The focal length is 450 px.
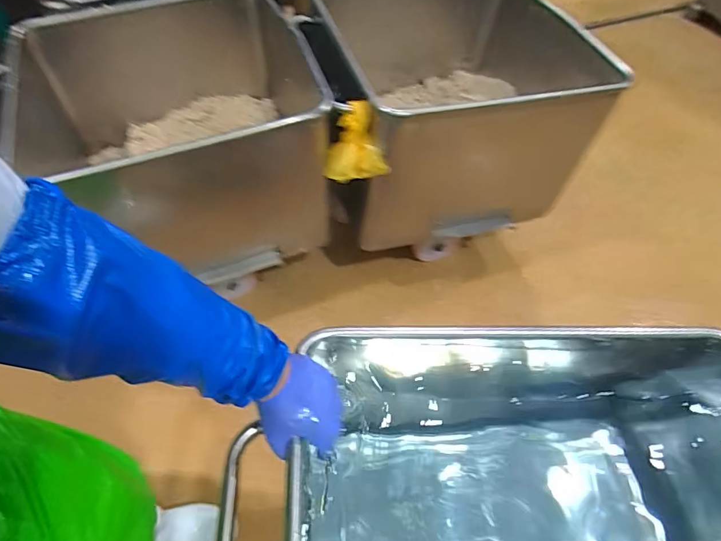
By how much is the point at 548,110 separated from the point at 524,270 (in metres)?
0.694

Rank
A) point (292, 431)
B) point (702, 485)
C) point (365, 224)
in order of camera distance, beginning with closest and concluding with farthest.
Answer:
point (292, 431) < point (702, 485) < point (365, 224)

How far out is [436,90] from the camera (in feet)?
5.349

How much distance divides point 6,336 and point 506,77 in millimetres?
1751

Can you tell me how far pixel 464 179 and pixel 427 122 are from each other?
0.246m

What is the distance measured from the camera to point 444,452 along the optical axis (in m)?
0.802

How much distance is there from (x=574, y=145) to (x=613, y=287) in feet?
2.160

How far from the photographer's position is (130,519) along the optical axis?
24.88 inches

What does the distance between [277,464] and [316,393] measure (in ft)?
2.318

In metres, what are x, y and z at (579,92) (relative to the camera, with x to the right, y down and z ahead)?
(0.511, -0.420, 1.067)

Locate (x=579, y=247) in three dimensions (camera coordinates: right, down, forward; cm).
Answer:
(81.5, -8.8, 172.2)

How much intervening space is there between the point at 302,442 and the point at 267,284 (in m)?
0.993

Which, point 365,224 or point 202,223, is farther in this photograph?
point 365,224

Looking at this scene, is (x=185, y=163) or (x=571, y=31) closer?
(x=185, y=163)

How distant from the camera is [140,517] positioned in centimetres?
65.5

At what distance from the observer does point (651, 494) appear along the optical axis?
76.7 centimetres

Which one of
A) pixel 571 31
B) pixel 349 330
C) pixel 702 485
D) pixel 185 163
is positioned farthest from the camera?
pixel 571 31

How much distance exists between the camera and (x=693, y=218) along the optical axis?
185.7 cm

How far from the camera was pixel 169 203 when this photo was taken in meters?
1.086

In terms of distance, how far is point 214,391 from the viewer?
478 millimetres

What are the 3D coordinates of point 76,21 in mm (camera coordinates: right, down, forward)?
(-757, -663, 1129)

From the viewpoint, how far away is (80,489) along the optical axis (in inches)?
21.89

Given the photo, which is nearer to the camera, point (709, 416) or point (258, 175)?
point (709, 416)
